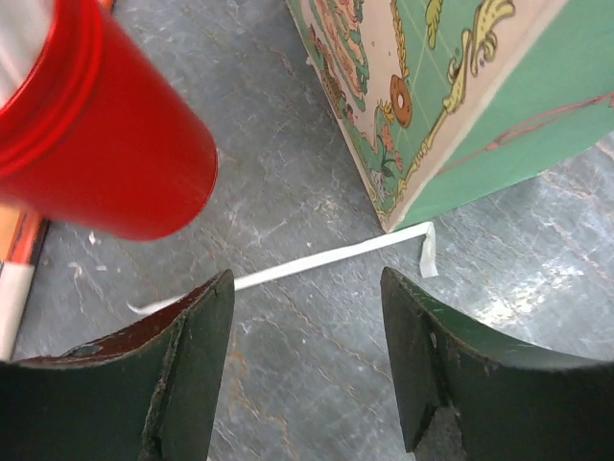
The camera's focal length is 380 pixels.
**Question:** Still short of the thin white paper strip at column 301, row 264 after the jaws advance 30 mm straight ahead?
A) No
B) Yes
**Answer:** B)

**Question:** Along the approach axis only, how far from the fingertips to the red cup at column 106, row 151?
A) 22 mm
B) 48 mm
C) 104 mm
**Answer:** B)

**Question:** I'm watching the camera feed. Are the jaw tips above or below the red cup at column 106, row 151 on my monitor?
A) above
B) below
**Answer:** B)

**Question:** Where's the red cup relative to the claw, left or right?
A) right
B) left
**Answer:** B)

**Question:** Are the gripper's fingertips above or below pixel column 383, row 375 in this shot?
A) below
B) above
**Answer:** B)

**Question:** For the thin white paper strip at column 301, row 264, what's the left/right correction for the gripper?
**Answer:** Left: 5 mm.

